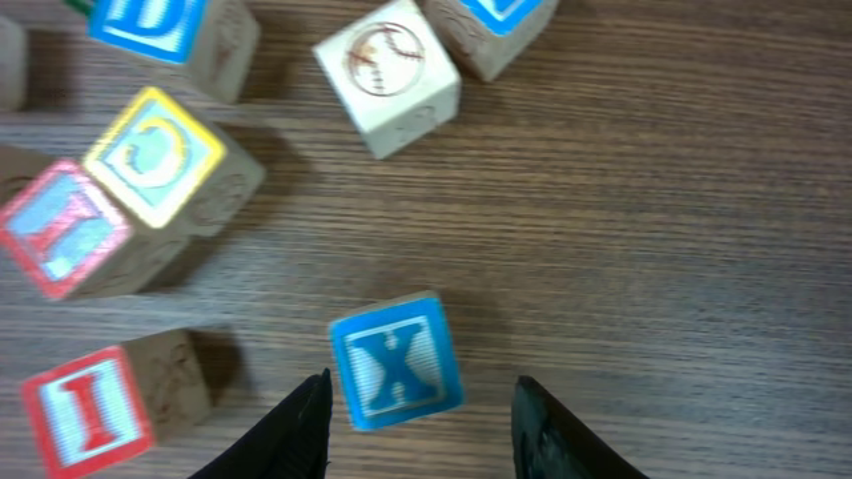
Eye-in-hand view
How far from the camera would you say the red-lettered cube @ <120, 398> is (cm)? Digits only.
11.2
How far from the camera would you say the blue block @ <149, 27> is (cm)? Digits only.
11.7
What lateral offset do the fingertips have to make up to be aligned with the red-lettered cube @ <120, 398> (cm)? Digits only. Use signs: + is left.
+7.9
Does the hand have to go higher or lower in its camera image to point at the blue block @ <149, 27>?
up
The blue block @ <149, 27> sideways from the fingers: how far (cm)? Digits only. Count left as positive.
+7.4
What's the vertical misalignment between the gripper heading and the red-lettered cube @ <120, 398>, seen in the wrist cam (cm)? Digits only. Count up as positive.
-1.4
